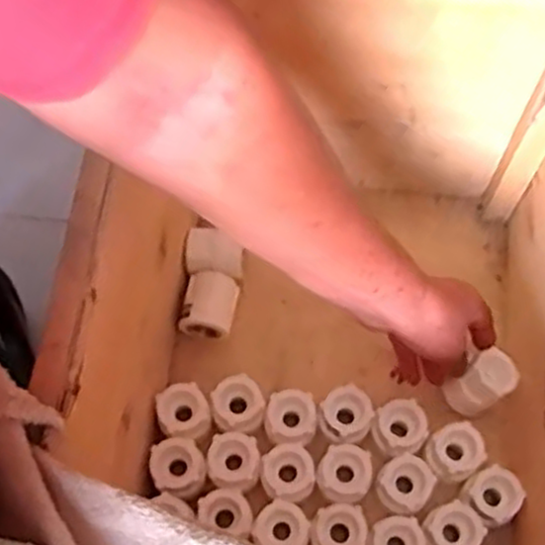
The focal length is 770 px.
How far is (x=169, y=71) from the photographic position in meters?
0.281

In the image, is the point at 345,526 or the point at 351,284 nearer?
the point at 351,284

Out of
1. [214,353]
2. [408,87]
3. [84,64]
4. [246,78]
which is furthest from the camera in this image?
[214,353]

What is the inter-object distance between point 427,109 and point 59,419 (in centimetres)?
39.3

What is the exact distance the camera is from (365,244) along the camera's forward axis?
40.4 cm

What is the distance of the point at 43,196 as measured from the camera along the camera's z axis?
0.702 m

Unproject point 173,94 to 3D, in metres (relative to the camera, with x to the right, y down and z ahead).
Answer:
(-0.037, -0.066, 0.290)

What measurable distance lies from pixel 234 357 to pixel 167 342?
63 mm

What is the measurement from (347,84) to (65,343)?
32.5 centimetres

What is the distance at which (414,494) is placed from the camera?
0.550 metres

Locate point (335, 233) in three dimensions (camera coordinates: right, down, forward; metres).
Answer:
(0.032, -0.019, 0.385)

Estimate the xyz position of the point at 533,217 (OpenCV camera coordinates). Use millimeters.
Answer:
(207, -44, 603)

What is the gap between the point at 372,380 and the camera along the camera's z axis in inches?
24.71

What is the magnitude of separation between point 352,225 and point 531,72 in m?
0.245

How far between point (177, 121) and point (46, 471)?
0.491 feet

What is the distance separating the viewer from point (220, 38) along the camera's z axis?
0.927 ft

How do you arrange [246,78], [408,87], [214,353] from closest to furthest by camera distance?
[246,78] < [408,87] < [214,353]

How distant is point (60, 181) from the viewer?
0.711 metres

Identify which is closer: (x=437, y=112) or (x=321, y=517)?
(x=321, y=517)

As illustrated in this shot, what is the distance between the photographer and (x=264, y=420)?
1.895 ft

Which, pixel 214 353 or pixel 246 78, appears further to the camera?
pixel 214 353

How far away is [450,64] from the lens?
1.819 ft
